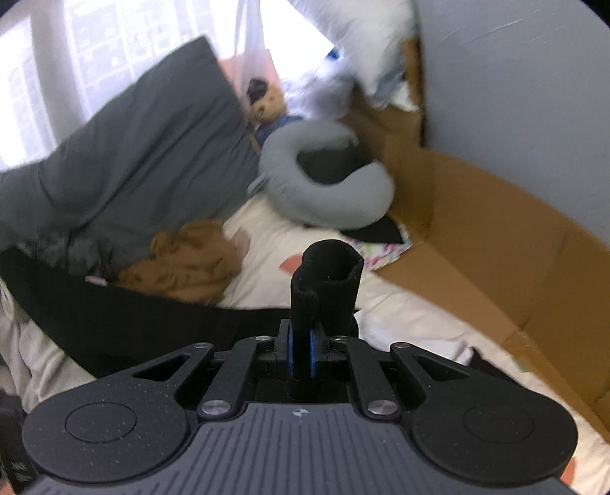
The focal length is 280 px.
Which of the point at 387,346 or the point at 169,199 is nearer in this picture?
the point at 387,346

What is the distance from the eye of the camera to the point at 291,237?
53.2cm

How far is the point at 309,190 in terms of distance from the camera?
0.511m

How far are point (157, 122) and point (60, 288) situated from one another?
381mm

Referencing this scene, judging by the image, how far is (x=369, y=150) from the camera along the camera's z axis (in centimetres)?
58.8

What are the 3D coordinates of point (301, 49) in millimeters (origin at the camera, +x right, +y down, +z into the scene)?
(-7, -554, 596)

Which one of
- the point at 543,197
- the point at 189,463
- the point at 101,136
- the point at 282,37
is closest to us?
the point at 189,463

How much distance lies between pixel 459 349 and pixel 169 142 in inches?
25.37

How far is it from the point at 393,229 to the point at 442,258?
0.402ft

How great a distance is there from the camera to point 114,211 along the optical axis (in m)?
0.520

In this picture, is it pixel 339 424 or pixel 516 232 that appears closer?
pixel 339 424

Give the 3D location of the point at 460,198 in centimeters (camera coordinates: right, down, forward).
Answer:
(27.9, -11.0, 44.6)

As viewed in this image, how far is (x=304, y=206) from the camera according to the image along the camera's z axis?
513 mm

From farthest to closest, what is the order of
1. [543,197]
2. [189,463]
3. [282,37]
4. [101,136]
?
[282,37]
[101,136]
[543,197]
[189,463]

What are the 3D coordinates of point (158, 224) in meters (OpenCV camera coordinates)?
(-0.322, -0.081, 0.568)

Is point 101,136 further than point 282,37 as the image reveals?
No

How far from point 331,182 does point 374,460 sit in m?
0.539

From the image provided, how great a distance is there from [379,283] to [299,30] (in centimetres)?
65.6

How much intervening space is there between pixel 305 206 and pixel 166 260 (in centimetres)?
29.2

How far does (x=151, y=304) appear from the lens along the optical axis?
420 mm

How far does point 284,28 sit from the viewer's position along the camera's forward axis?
0.544 metres

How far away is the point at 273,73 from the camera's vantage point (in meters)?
0.605

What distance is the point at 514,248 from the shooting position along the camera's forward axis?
14.19 inches
